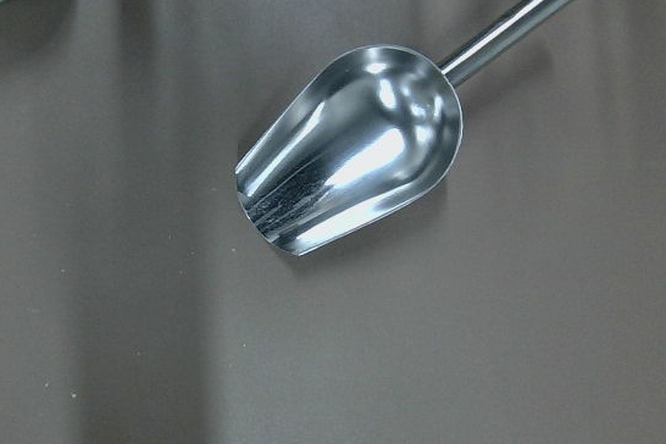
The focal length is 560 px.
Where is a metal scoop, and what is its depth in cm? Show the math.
Position in the image: (366, 139)
Edges: (364, 47), (459, 142)
Apparent size = √((459 − 364)² + (142 − 47)²) = 134 px
Physical size ≈ 8.1 cm
Depth = focal length × physical size / apparent size = 560 × 8.1 / 134 = 33.9 cm
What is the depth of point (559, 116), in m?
0.37
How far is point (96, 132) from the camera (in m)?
0.38
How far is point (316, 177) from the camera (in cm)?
35.8
